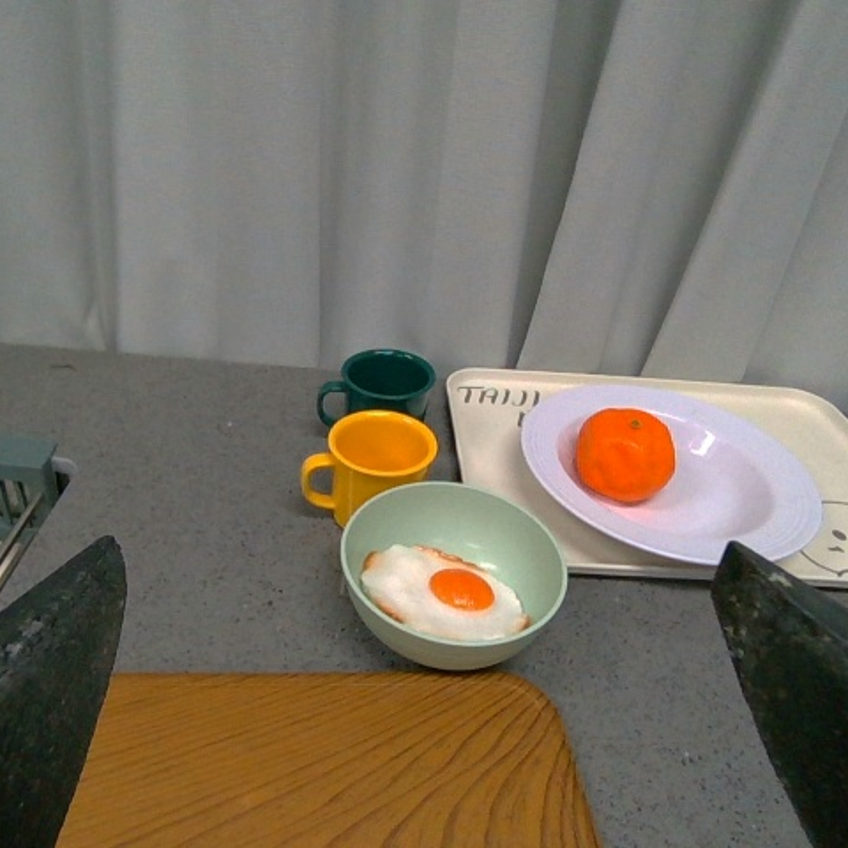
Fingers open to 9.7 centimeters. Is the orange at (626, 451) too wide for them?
No
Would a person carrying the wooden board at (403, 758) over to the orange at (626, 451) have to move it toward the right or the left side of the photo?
Right
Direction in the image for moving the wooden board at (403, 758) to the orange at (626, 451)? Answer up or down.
Up
